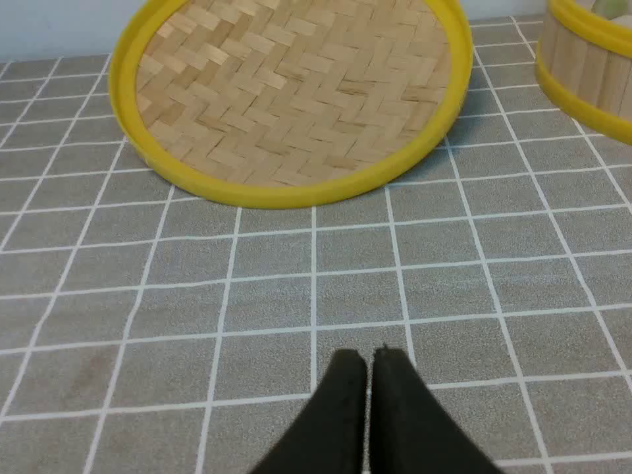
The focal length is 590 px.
basket (x, y) - x=630, y=85
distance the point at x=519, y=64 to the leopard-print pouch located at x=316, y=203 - not in frame
